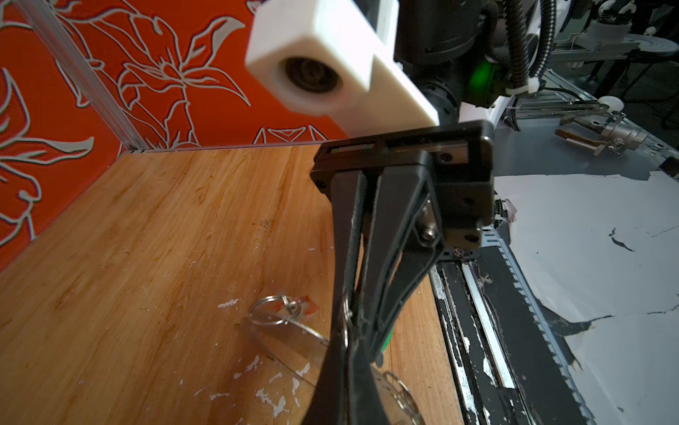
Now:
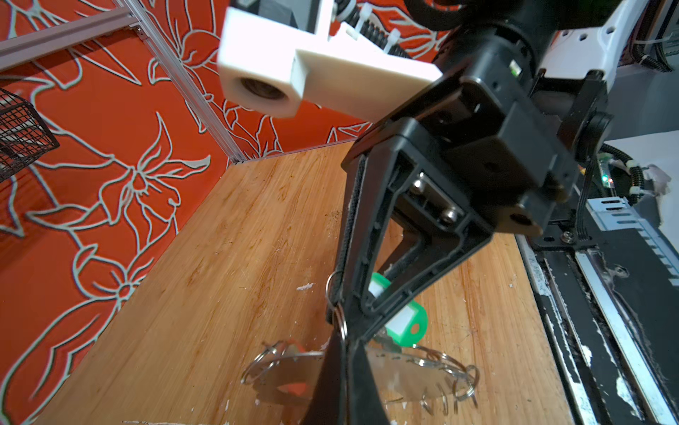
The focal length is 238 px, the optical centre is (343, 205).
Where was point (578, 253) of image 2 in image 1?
[464, 264]
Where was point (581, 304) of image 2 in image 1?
[464, 304]
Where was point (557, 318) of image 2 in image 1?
[449, 317]
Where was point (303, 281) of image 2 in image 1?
[226, 298]
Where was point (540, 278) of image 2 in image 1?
[439, 285]
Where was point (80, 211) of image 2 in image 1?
out of view
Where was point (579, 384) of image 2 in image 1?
[461, 367]
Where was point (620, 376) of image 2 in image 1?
[485, 357]
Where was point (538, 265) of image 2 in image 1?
[437, 275]
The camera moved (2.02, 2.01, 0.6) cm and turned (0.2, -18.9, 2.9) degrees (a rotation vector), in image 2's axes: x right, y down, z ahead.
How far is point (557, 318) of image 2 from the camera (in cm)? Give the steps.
Same point in image 1: (449, 317)
Lens distortion: small, but non-square pixels can throw off triangulation
Depth by eye ~ 24.7 cm
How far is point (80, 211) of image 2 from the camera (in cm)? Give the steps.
Same point in image 1: out of view, so can't triangulate
Depth by eye ~ 47.2 cm
